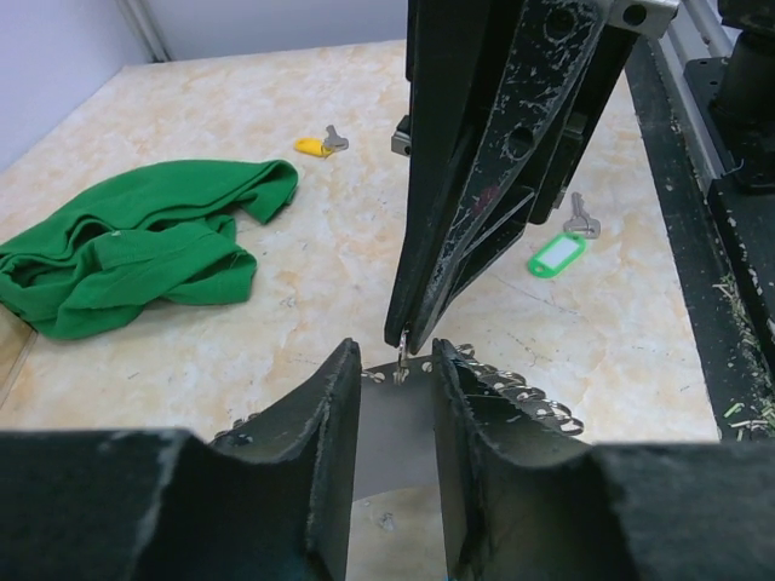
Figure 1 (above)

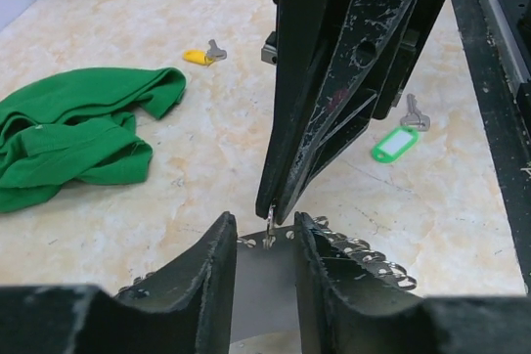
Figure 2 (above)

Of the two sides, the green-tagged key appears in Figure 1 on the right.
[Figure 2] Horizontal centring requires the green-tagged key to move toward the left.
